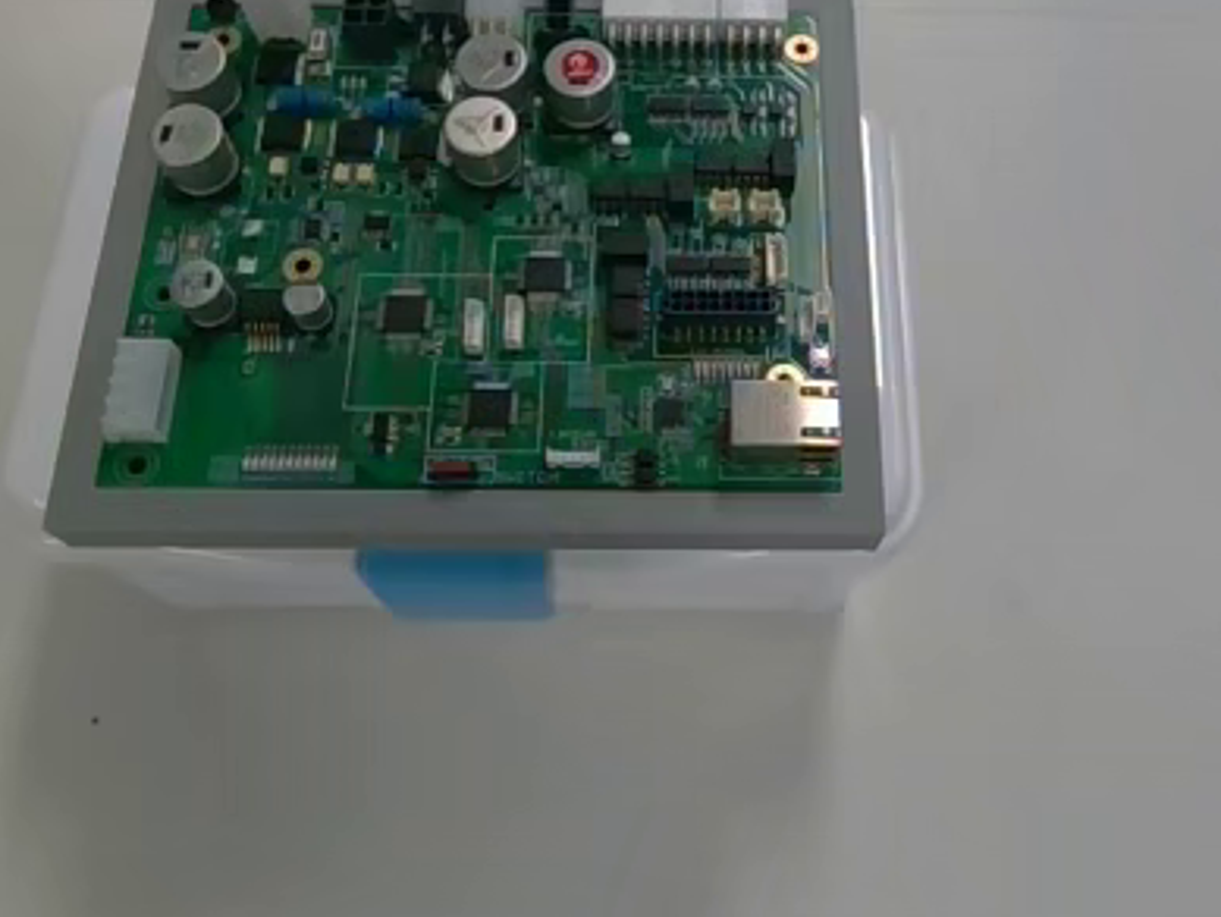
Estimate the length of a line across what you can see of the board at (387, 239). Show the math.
Actual size ≈ 16.9 cm
Endpoints: (147, 238), (828, 241)
Size in pixels = √((828 - 147)² + (241 - 238)²) = 681 px
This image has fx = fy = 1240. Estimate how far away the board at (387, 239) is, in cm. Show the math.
Distance from the camera = focal length · actual size / size in pixels = 1240 · 16.9 / 681 = 30.8 cm
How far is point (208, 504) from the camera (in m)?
0.281
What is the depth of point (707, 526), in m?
0.283
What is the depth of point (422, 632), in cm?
41.4
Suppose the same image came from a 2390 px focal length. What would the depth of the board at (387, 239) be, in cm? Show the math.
Distance from the camera = focal length · actual size / size in pixels = 2390 · 16.9 / 681 = 59.3 cm
